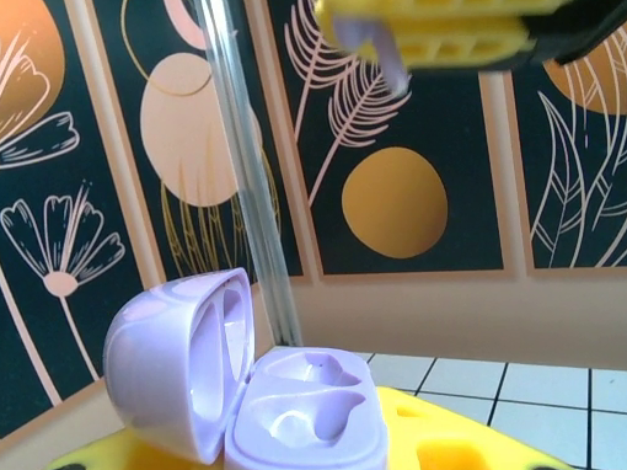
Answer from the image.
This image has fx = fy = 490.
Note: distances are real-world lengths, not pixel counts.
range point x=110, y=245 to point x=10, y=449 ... 0.260 m.
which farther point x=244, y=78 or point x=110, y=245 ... Point x=244, y=78.
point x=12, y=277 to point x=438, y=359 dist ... 0.572 m.
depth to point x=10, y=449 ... 0.516 m.
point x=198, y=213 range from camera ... 0.791 m.
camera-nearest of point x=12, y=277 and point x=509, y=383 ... Point x=12, y=277.
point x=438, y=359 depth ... 0.724 m.
